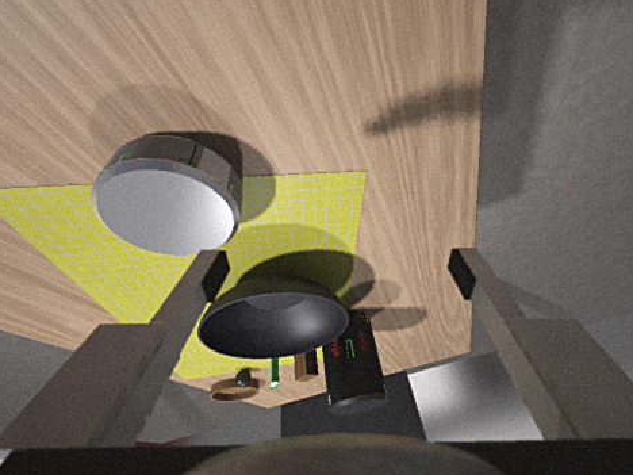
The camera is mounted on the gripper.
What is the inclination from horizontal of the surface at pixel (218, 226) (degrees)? 0
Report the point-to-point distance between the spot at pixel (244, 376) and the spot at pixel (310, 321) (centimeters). 21.6
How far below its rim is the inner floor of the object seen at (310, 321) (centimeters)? 4.4
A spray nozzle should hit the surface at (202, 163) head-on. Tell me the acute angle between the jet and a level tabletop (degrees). 0
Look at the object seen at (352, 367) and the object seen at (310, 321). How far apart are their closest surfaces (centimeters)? 2.1
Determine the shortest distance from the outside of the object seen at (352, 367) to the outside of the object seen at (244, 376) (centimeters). 16.9
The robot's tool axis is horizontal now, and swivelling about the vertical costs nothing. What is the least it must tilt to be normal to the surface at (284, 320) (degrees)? 54
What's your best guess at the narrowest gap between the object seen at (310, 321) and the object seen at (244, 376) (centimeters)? 17.0
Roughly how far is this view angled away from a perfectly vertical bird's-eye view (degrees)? 49
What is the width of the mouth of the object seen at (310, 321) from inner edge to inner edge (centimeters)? 14.7
